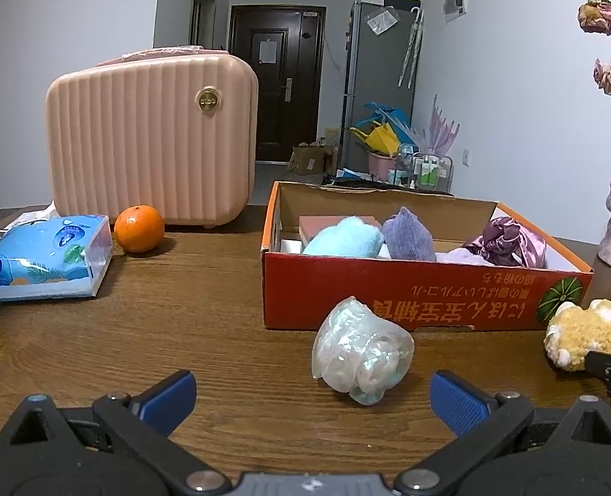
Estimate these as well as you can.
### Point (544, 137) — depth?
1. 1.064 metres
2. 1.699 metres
1.

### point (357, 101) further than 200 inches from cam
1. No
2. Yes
1.

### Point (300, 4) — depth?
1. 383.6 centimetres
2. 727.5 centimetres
1.

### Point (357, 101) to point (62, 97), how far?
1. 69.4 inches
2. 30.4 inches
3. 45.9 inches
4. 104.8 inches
4.

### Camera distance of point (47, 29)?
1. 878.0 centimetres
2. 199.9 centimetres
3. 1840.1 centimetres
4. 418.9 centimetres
2.

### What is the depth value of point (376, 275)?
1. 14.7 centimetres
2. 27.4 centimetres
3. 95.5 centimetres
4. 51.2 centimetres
2.

